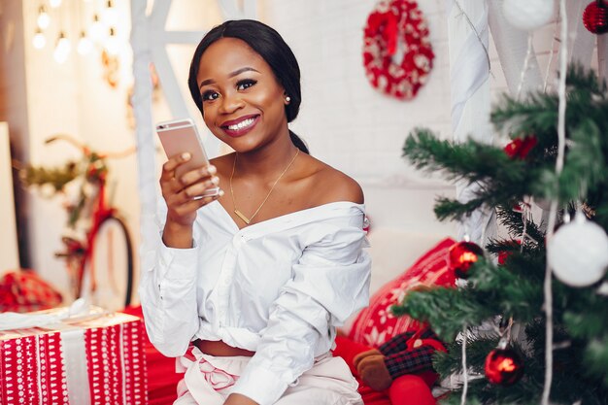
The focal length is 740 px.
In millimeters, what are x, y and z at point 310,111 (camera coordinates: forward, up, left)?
(3648, 450, -31)

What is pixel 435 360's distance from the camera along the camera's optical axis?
3.92 feet

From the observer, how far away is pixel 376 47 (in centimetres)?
314

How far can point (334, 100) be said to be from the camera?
349 cm

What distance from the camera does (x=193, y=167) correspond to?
4.39 feet

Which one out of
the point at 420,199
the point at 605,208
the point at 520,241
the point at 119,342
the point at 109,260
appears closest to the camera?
the point at 605,208

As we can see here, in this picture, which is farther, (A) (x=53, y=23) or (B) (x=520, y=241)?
(A) (x=53, y=23)

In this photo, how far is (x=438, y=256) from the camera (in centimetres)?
253

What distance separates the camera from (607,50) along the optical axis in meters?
1.61

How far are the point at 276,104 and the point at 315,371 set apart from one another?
57 cm

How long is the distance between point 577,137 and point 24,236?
19.4ft

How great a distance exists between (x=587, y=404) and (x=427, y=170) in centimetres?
39

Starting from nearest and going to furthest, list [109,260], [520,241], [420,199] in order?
[520,241] < [420,199] < [109,260]

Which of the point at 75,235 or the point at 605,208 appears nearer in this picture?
the point at 605,208

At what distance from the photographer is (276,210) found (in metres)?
1.58

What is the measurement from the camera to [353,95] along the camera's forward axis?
3369 millimetres

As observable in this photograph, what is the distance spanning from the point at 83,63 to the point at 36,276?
1839mm

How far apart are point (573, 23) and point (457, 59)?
0.27 meters

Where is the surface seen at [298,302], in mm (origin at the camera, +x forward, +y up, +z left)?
(1441, -195, 10)

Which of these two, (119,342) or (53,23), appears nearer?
(119,342)

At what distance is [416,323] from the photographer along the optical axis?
86.2 inches

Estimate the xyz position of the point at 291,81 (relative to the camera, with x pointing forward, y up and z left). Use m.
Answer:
(1.61, 0.26, 0.03)

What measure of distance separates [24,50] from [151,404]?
14.9 feet
